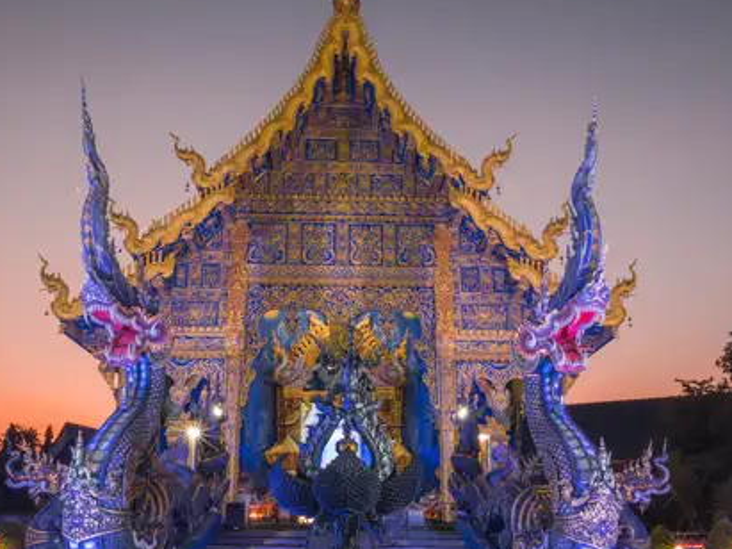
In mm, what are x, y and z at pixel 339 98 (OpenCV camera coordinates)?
(-600, -3842, 17978)

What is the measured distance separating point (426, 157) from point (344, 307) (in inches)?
143

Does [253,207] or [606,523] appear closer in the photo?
[606,523]

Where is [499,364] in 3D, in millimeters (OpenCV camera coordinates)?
(2753, 1875, 16576)

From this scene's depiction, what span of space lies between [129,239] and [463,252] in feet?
22.8

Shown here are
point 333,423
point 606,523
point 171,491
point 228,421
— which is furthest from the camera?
point 228,421

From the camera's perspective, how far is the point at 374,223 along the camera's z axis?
17.5m

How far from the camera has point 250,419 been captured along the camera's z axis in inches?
643

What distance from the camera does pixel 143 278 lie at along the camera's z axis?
552 inches

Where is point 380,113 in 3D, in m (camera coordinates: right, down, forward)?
(0.30, -3.50, 17.85)

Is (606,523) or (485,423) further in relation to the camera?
(485,423)

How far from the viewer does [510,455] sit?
13.1 meters

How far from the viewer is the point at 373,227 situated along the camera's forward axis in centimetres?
1750

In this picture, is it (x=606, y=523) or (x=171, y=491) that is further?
(x=171, y=491)

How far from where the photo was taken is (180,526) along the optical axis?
11839 millimetres

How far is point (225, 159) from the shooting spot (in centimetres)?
1688

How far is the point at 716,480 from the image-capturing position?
2676 centimetres

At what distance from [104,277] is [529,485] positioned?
6.54 meters

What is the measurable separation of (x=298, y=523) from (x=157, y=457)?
348 cm

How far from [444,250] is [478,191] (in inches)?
55.8

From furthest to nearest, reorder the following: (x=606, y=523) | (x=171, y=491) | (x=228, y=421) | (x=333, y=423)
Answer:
(x=228, y=421) → (x=171, y=491) → (x=606, y=523) → (x=333, y=423)

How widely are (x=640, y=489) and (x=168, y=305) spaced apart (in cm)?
1001

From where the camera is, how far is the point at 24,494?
1198 inches
